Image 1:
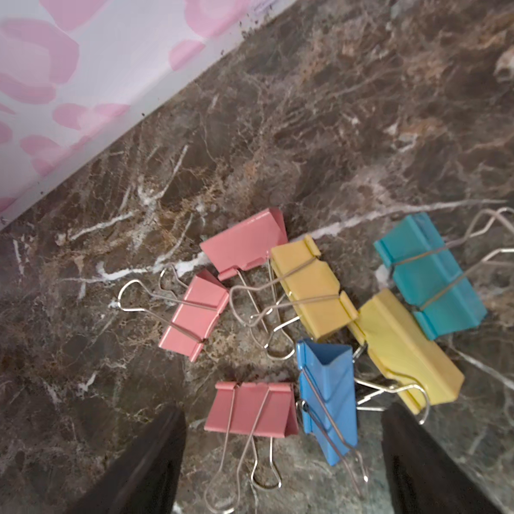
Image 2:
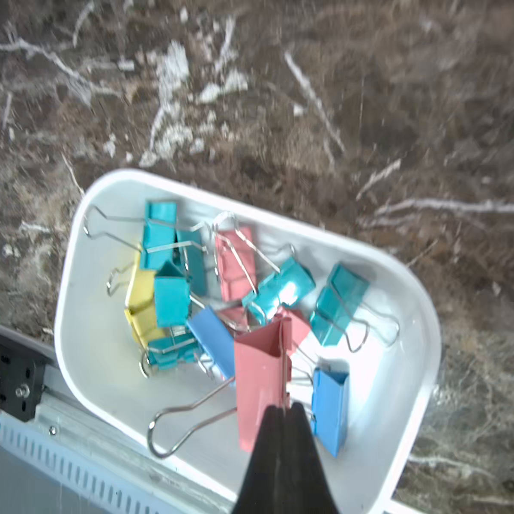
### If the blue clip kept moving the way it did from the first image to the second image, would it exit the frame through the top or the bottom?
The top

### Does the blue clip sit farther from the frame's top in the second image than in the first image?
No

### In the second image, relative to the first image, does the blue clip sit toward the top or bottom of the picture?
Top

